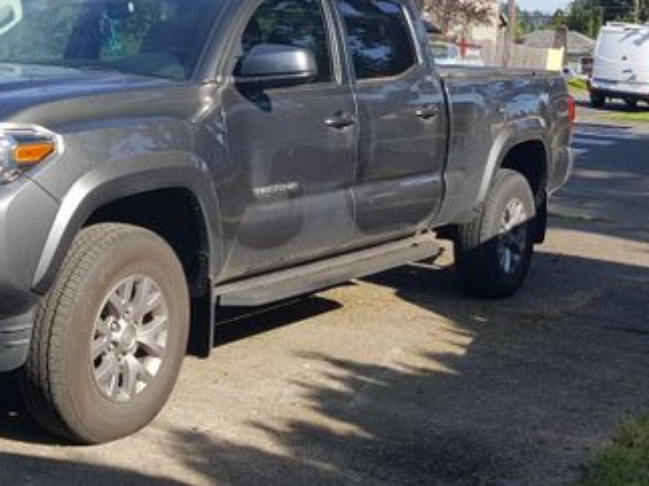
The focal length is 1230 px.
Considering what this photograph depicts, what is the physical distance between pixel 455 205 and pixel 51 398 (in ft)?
11.5

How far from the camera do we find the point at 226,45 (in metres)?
5.66

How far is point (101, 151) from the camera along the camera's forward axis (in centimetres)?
474

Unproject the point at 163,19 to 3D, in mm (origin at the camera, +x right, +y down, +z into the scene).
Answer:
(-772, -1079, 5844)

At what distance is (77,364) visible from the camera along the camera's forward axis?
15.5 ft

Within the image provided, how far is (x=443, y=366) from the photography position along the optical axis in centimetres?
656

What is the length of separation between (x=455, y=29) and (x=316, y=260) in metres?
51.9

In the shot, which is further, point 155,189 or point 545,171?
point 545,171

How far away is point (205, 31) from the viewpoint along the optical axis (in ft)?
18.6

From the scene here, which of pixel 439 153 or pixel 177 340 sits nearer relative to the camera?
pixel 177 340

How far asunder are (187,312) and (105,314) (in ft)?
1.47

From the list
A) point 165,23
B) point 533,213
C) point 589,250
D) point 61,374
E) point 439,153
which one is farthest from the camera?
point 589,250

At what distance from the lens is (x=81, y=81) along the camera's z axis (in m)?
5.14

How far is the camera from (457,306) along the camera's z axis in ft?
26.4

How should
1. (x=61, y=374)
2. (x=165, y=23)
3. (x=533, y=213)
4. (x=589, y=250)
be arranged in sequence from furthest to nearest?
(x=589, y=250) > (x=533, y=213) > (x=165, y=23) > (x=61, y=374)

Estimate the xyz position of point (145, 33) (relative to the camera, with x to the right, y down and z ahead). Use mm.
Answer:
(-853, -1004, 5800)

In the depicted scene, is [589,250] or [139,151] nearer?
[139,151]

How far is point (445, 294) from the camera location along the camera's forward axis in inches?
330

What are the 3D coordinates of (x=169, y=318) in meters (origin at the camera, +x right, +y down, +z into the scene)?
(-0.65, 0.32, 5.18)

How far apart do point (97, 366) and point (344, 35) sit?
2.54 meters

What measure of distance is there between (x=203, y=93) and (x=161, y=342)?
43.9 inches

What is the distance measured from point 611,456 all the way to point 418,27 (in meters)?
3.07

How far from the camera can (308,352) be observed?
6637 mm
